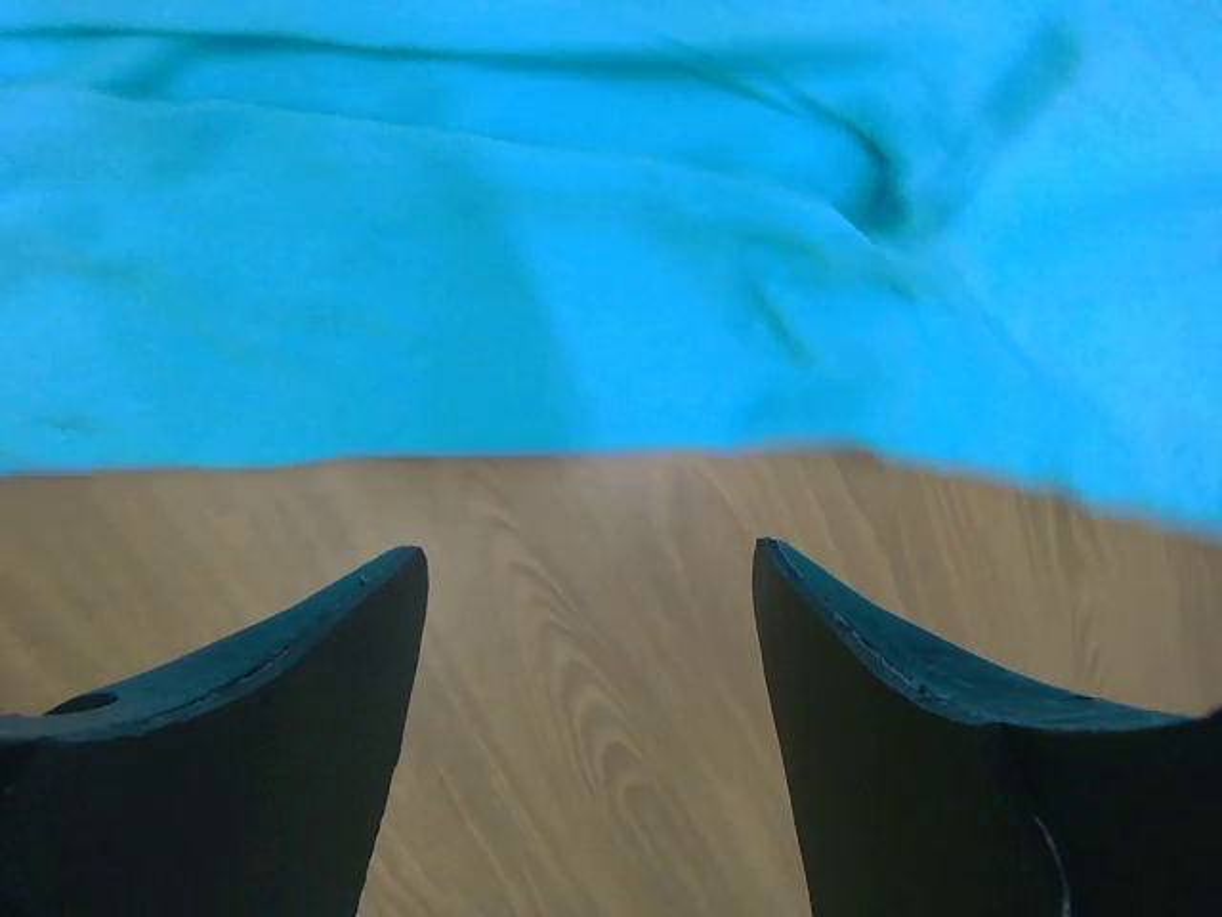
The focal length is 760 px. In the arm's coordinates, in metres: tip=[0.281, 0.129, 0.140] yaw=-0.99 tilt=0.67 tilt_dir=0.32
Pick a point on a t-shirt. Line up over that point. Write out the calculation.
T-shirt: pixel (575, 230)
Spot straight below the gripper: (534, 449)
Offset right in the image ≈ 0.015 m
Offset up in the image ≈ 0.072 m
Image right, in the arm's axes = (cos(yaw), sin(yaw)) = (cos(-0.99), sin(-0.99)) = (0.549, -0.836)
Image up, in the arm's axes = (-sin(yaw), cos(yaw)) = (0.836, 0.549)
Move = offset right * image right + offset up * image up = 0.015 * (0.549, -0.836) + 0.072 * (0.836, 0.549) = (0.068, 0.027) m
Goal = tip + move = (0.281, 0.129) + (0.068, 0.027) = (0.349, 0.156) m
Distance to move = sqrt(0.068^2 + 0.027^2) = 0.073 m
Lined up already (within 0.02 m)? 0.073 >= 0.02, so no
